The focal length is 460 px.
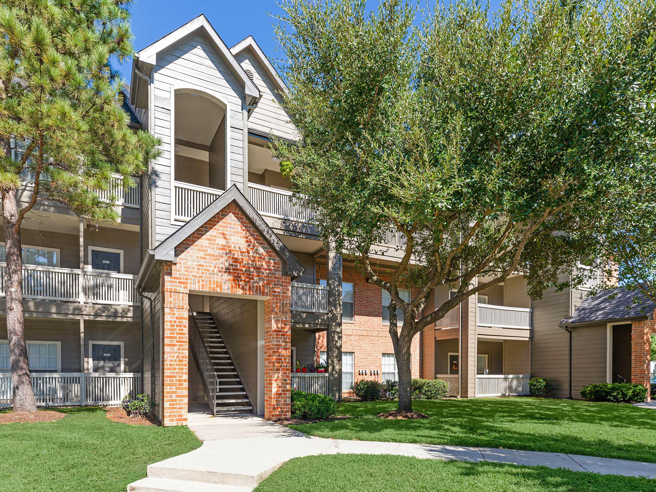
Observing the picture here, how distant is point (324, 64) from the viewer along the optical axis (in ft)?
40.5

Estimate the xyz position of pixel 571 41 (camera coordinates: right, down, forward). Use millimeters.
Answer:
(5010, -4204, 9601)

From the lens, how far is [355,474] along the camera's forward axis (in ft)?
21.7

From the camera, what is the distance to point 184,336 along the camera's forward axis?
10.8 m

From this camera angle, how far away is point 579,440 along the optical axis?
956 cm

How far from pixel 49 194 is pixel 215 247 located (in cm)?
532

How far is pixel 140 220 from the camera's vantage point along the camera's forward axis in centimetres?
1598

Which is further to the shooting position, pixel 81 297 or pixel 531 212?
pixel 81 297

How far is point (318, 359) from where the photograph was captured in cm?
1923

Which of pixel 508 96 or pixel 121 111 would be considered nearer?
pixel 508 96

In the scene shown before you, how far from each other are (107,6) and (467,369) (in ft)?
63.5

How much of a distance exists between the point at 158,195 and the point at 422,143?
8334mm

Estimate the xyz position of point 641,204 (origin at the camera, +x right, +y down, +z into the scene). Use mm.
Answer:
(6552, -858, 9804)

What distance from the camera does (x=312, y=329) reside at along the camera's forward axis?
61.4 ft

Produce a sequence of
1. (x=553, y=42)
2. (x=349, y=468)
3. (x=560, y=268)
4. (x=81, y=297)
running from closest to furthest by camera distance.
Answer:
(x=349, y=468) < (x=553, y=42) < (x=81, y=297) < (x=560, y=268)

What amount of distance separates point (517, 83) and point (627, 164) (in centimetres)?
275

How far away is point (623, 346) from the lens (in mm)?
22215

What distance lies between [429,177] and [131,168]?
787cm

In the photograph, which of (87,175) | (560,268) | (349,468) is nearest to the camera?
(349,468)

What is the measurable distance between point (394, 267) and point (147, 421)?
1277 centimetres

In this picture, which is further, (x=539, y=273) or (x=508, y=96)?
(x=539, y=273)

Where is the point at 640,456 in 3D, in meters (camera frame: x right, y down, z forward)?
(5.51, 3.71, 8.27)

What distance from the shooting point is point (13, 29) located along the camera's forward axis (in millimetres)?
10157
